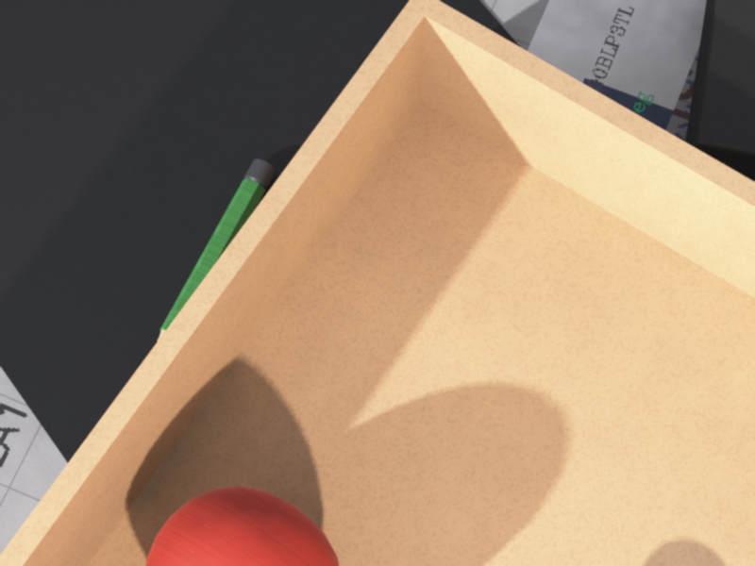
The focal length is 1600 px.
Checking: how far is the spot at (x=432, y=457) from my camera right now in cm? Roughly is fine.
61 centimeters.
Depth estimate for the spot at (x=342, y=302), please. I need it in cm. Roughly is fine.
63 centimeters.
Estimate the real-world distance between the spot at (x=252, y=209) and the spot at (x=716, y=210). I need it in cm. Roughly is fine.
18 centimeters.
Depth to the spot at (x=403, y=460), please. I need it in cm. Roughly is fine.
61 centimeters.
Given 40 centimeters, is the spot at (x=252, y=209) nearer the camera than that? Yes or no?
No.
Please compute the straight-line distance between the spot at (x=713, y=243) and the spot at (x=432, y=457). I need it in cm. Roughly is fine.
14 centimeters.
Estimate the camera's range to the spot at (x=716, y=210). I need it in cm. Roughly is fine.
59 centimeters.
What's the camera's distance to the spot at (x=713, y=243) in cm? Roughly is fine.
61 centimeters.
